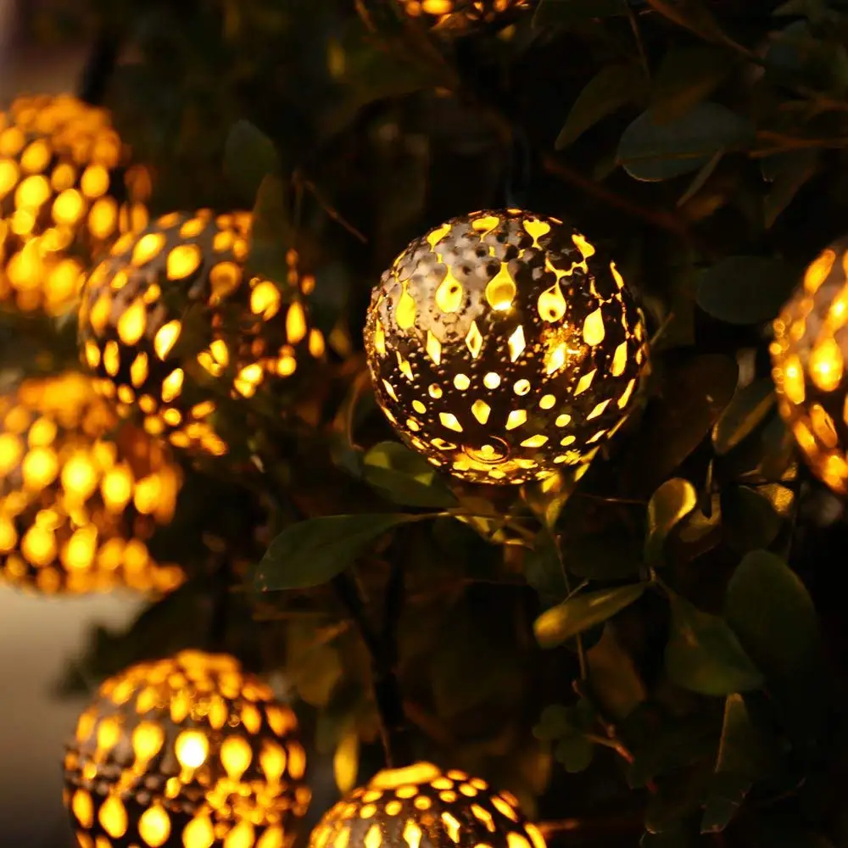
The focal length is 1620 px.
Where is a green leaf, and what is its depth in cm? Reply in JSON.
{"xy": [320, 549], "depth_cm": 23.3}
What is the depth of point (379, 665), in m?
0.261
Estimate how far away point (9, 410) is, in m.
0.314
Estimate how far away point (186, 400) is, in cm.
26.3
